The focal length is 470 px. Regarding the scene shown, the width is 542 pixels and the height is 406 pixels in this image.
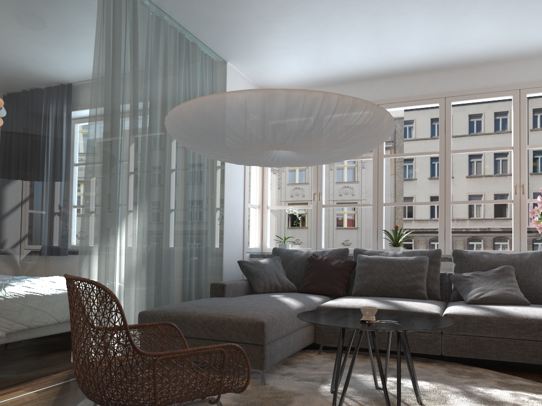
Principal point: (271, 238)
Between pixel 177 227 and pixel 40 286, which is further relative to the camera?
pixel 177 227

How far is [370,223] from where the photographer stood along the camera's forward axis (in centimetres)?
6067

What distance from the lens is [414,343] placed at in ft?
11.3

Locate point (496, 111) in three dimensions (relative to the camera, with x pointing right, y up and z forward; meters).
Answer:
(25.82, 14.50, 53.65)

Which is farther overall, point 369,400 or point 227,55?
point 227,55

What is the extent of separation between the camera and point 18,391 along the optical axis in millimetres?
2597

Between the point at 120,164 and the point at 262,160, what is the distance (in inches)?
40.7

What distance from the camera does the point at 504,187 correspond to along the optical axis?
52990mm

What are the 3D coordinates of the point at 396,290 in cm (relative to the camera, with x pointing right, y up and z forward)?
(111, -46, 413)

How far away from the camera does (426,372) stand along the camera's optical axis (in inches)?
127

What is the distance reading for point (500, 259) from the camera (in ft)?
13.3

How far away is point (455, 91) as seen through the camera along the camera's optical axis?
484 centimetres

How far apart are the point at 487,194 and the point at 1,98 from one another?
191 feet

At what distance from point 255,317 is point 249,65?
3041 millimetres

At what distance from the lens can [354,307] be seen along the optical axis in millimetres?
3670

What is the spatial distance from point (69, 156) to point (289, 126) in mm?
1429

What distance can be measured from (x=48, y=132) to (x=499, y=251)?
13.4ft

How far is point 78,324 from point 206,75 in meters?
3.23

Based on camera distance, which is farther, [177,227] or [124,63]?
[177,227]

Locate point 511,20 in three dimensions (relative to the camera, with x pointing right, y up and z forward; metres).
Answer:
(2.00, 1.81, 3.89)

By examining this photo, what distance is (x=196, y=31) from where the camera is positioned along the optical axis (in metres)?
4.18

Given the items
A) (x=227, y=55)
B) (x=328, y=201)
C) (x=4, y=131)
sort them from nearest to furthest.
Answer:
(x=4, y=131) < (x=227, y=55) < (x=328, y=201)

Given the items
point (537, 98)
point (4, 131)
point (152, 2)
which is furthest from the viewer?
point (537, 98)
